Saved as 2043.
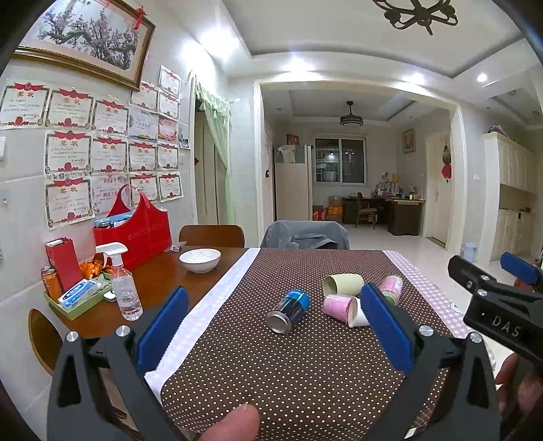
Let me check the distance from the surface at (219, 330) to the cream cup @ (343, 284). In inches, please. 13.5 in
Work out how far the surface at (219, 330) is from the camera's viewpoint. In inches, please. 17.4 in
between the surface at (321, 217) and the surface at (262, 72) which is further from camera The surface at (321, 217)
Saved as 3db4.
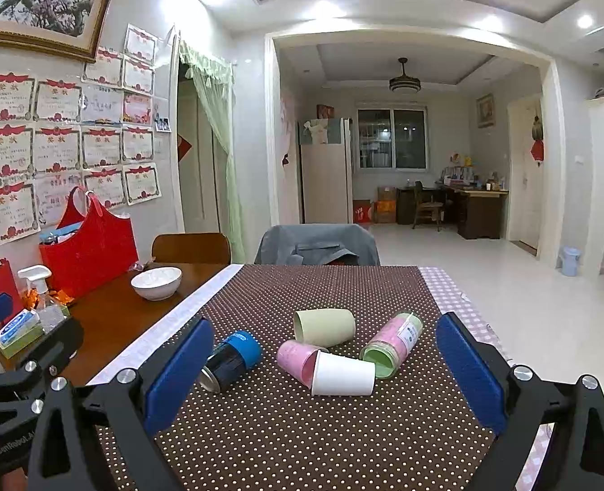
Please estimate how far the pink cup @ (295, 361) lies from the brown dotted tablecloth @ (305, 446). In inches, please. 5.5 in
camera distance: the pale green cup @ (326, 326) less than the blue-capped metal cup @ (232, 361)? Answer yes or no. No
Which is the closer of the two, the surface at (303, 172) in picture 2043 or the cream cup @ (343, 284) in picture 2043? The cream cup @ (343, 284) in picture 2043
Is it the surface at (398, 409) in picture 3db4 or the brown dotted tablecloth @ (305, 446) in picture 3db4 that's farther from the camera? The surface at (398, 409) in picture 3db4
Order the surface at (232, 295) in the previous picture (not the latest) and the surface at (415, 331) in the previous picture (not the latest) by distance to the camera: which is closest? The surface at (415, 331) in the previous picture (not the latest)
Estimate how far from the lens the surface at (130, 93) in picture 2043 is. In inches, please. 32.2 in
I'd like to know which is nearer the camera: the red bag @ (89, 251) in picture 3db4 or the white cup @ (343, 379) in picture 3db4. The white cup
